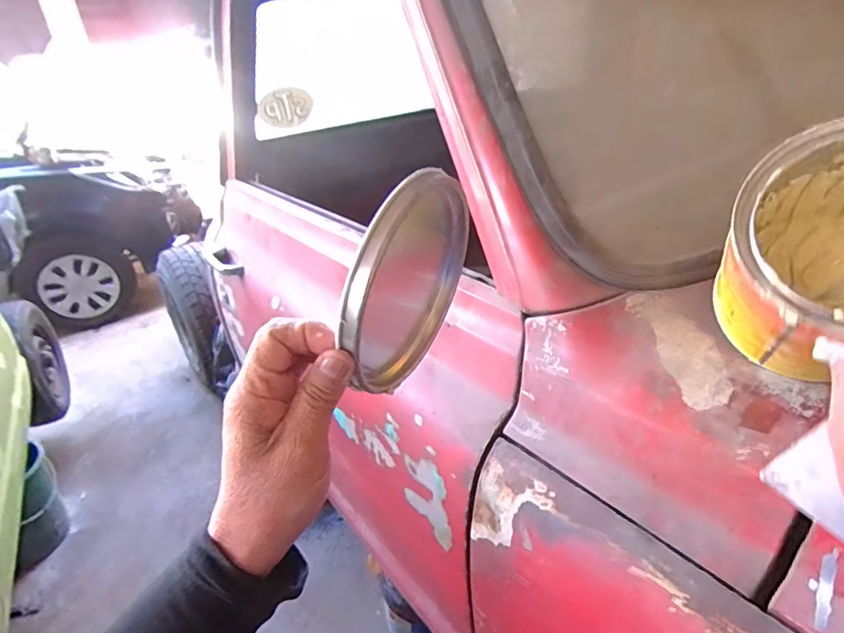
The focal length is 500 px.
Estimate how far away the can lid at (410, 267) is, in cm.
33.2
